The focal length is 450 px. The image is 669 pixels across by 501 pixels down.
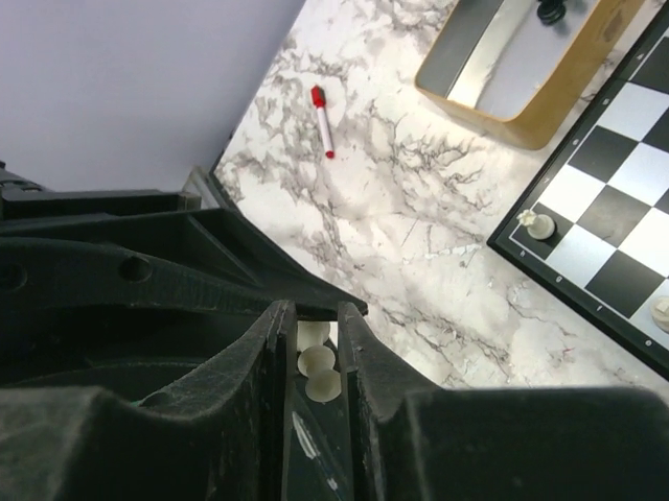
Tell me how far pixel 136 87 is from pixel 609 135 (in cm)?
60.9

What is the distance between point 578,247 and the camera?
0.982ft

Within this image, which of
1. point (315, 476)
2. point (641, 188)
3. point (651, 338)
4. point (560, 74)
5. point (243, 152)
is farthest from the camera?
point (243, 152)

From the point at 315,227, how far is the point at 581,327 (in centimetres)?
29.8

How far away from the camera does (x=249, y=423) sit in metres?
0.080

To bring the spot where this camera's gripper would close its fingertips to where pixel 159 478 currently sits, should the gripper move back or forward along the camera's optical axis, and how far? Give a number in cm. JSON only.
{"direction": "back", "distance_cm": 10.1}

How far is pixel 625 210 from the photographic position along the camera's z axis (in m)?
0.285

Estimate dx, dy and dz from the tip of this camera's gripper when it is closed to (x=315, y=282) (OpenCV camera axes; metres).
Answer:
(-0.001, -0.008, 0.025)

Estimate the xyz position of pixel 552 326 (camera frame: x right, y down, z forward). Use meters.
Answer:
(0.152, 0.053, 0.316)

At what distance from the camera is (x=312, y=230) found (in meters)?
0.523

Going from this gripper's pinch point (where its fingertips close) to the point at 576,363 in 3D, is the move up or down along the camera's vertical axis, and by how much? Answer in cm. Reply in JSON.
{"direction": "down", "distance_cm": 5.6}

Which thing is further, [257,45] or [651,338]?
[257,45]

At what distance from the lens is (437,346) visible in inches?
14.81

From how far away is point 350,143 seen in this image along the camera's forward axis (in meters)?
0.509

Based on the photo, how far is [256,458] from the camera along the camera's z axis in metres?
0.087

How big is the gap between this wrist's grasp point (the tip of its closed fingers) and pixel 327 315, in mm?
10

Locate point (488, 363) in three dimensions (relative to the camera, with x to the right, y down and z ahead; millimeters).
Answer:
(116, 86, 342)

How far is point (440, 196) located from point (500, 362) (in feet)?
0.499

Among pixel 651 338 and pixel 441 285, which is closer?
pixel 651 338

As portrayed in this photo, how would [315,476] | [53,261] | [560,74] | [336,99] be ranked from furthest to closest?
[336,99] > [315,476] > [560,74] > [53,261]

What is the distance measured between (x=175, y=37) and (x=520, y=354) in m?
0.609

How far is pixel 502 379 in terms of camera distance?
0.332 meters

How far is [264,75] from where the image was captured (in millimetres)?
732

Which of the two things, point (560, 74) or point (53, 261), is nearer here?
point (53, 261)

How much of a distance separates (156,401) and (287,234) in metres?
0.483

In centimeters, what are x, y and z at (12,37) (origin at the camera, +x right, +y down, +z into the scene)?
(-39.9, -26.4, 55.3)

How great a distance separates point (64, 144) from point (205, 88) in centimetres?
22.0
